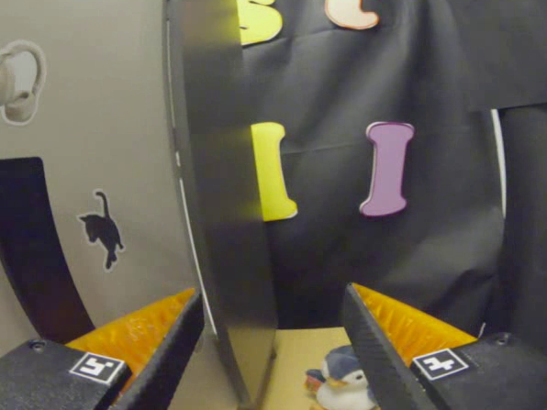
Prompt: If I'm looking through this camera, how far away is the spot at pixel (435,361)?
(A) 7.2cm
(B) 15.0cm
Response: (A)

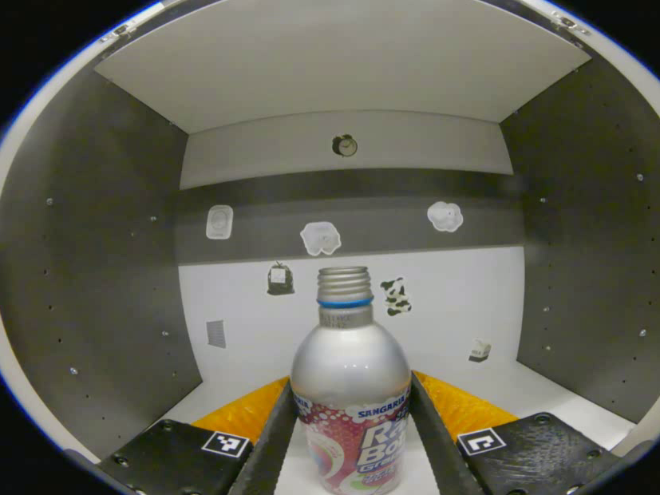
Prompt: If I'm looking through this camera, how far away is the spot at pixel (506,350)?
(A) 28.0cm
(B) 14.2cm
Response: (A)

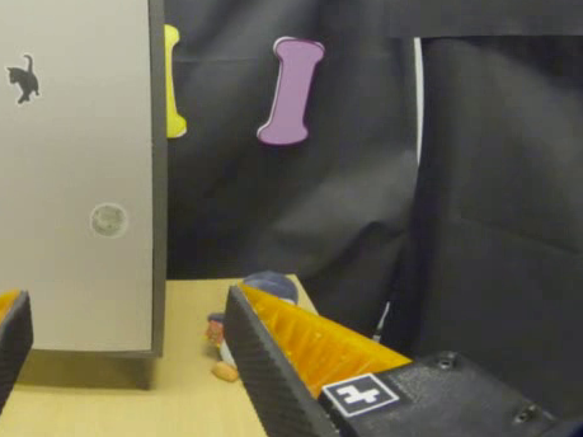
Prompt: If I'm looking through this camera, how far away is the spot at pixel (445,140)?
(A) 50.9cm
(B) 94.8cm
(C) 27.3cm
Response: (B)

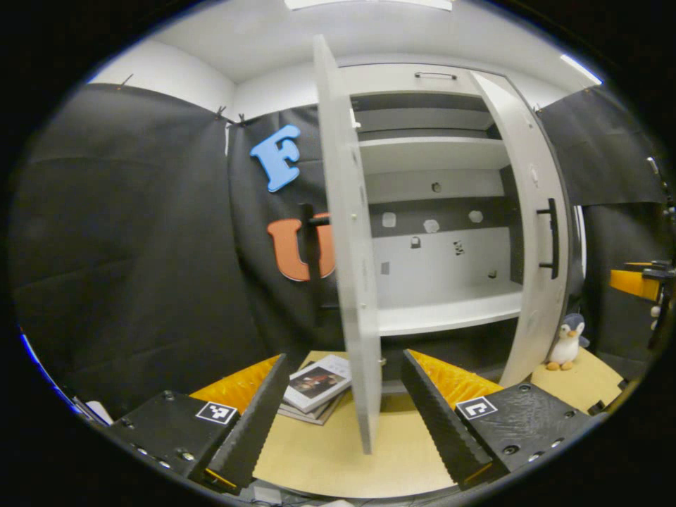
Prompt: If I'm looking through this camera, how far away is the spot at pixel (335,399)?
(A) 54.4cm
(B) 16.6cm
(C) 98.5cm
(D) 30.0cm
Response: (A)

